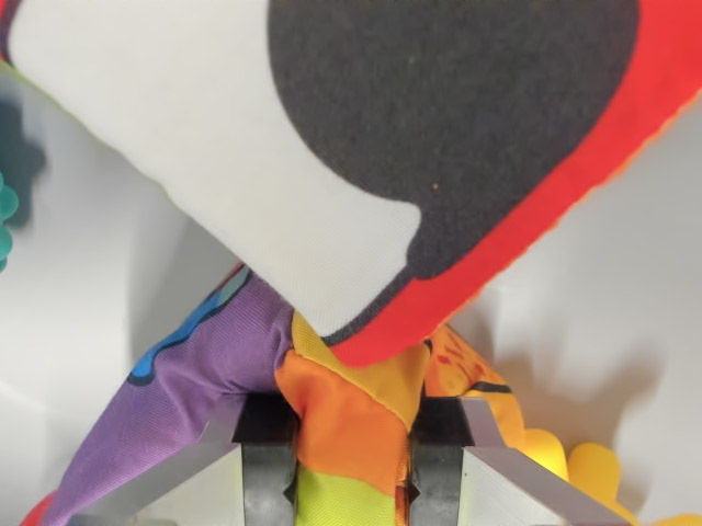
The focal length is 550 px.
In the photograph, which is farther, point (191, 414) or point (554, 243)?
point (554, 243)

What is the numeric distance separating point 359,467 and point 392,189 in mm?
49

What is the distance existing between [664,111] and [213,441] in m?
0.078

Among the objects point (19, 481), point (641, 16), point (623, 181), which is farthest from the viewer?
point (19, 481)

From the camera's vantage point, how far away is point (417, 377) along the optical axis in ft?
0.316

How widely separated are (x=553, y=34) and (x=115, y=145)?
0.053 meters

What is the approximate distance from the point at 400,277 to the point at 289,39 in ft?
0.105

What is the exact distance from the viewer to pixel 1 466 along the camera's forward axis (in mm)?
175

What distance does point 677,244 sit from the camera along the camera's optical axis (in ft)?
0.496

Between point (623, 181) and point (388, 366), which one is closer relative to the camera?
point (388, 366)

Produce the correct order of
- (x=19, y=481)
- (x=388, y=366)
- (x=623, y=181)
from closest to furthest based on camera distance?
(x=388, y=366), (x=623, y=181), (x=19, y=481)

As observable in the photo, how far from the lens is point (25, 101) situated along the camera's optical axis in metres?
0.144

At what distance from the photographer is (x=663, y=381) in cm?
16.5

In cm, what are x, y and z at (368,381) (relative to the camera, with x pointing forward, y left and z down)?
(8.9, -0.1, 1.9)

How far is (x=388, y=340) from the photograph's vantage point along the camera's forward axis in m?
0.078

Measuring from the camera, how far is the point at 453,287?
0.243 feet

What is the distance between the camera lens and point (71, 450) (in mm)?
178

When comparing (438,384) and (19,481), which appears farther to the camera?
(19,481)

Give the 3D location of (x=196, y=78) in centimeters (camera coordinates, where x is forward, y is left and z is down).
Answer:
(6.5, 1.9, -2.2)

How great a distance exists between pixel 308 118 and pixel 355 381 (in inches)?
1.68

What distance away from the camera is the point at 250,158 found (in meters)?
0.068

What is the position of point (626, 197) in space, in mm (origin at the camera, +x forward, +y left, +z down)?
(147, -71, -18)
